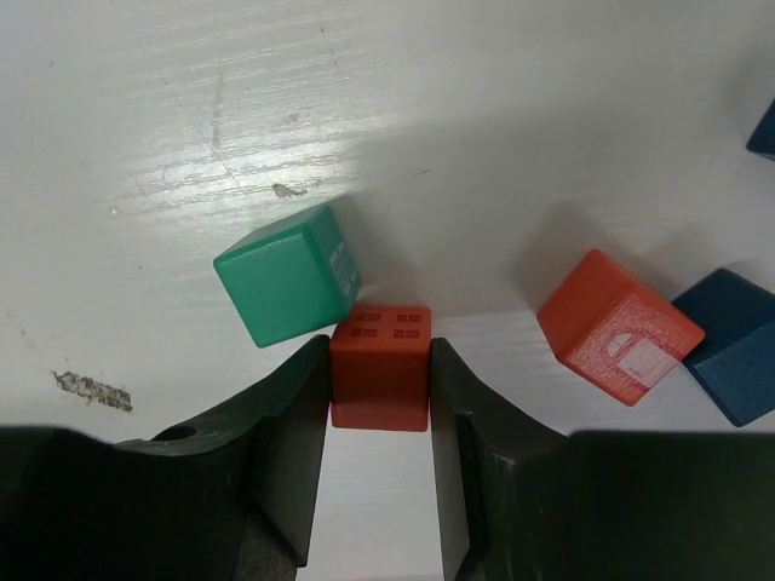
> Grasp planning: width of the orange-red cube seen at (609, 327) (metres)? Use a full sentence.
The real width of the orange-red cube seen at (609, 327) is roughly 0.038 m.
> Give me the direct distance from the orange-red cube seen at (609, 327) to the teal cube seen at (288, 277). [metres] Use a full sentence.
Taking depth into account, the orange-red cube seen at (609, 327) and the teal cube seen at (288, 277) are 0.088 m apart.
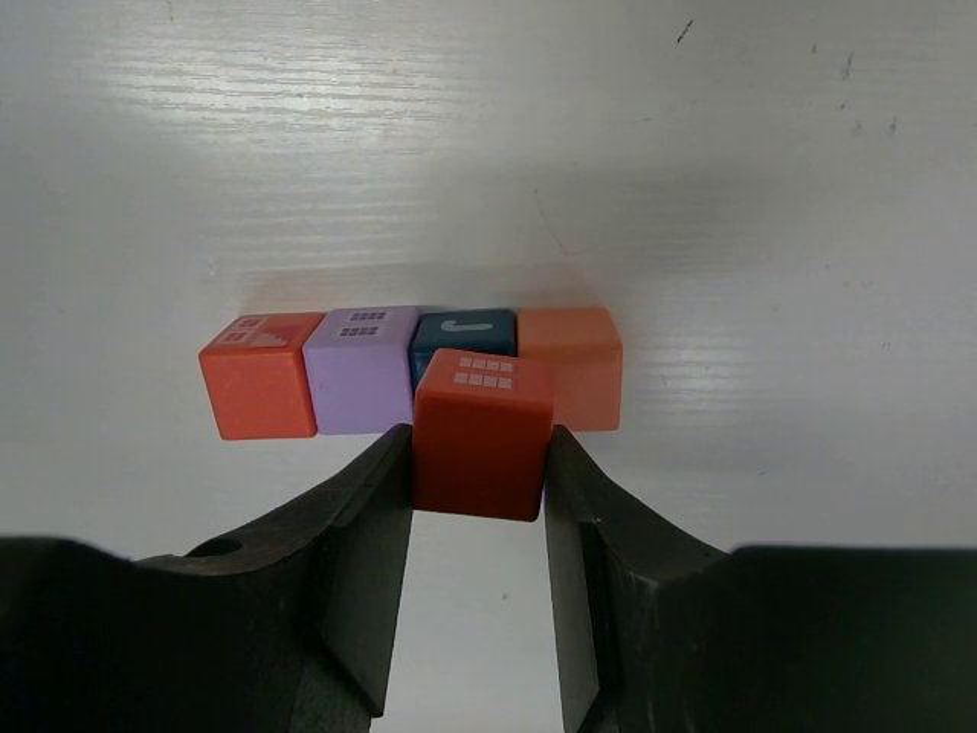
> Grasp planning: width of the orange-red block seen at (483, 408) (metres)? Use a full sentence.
The real width of the orange-red block seen at (483, 408) is roughly 0.030 m.
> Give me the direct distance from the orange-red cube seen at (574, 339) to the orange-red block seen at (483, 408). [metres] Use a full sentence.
Taking depth into account, the orange-red cube seen at (574, 339) and the orange-red block seen at (483, 408) are 0.051 m apart.
